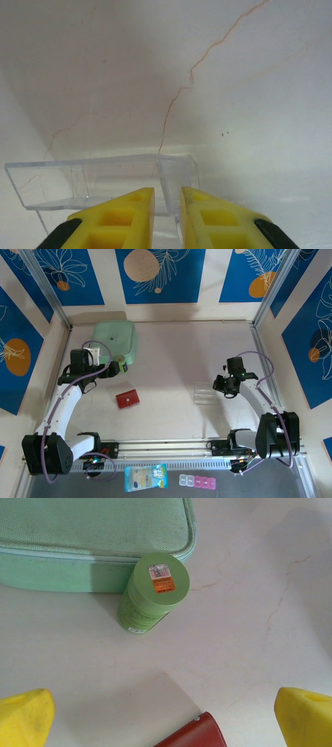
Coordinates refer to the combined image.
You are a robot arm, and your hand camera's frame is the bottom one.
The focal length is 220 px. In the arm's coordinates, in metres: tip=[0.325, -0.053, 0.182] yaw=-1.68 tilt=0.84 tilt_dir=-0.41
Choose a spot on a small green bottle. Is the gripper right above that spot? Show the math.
Small green bottle: at (151, 592)
Where the gripper would land: (116, 698)
Gap right in the image ~ 0.010 m
Gap up in the image ~ 0.079 m
Image right, in the arm's axes = (cos(yaw), sin(yaw)) = (cos(-1.68), sin(-1.68)) = (-0.109, -0.994)
Image up, in the arm's axes = (-sin(yaw), cos(yaw)) = (0.994, -0.109)
Move = gap right * image right + gap up * image up = 0.010 * (-0.109, -0.994) + 0.079 * (0.994, -0.109) = (0.077, -0.019) m
New position = tip + move = (0.325, -0.053) + (0.077, -0.019) = (0.402, -0.072) m
Length of the move = sqrt(0.077**2 + (-0.019)**2) = 0.079 m
Lined up (within 0.02 m)? 0.079 >= 0.02, so no
